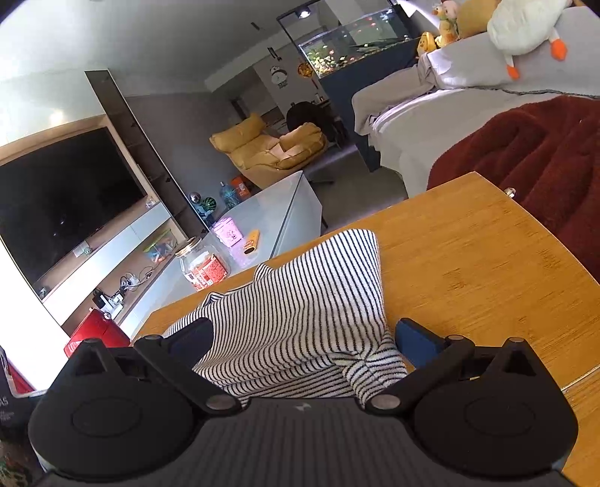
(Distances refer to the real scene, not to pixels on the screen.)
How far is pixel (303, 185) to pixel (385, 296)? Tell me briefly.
Measured in 3D, the distance from pixel (303, 185) to pixel (385, 296) is 4.1ft.
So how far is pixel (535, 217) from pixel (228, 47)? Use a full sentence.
The vector from pixel (535, 217) to pixel (228, 47) has a length of 17.5ft.
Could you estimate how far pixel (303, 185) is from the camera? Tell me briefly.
The range from the camera to pixel (303, 185) is 4.6ft.
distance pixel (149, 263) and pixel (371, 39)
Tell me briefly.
From pixel (149, 263) to pixel (371, 39) it is 9.4ft.
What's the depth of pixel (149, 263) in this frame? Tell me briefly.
Pixel (149, 263) sits 8.1ft from the camera.
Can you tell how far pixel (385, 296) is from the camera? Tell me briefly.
The camera is separated from pixel (385, 296) by 0.7ft.
